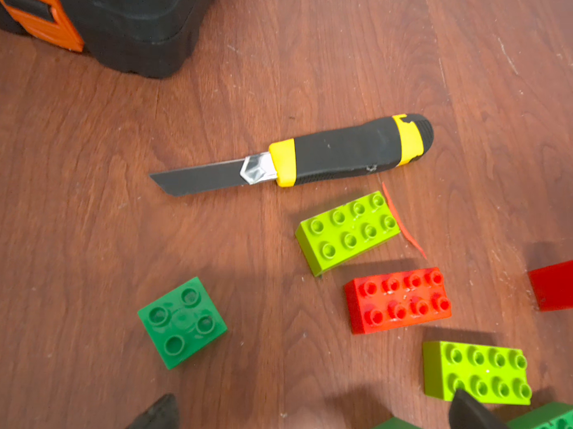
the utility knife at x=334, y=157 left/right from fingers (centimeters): right 1.2
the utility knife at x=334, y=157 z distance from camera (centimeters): 19.7
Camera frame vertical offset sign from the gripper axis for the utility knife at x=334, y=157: up
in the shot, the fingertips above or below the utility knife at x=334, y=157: below
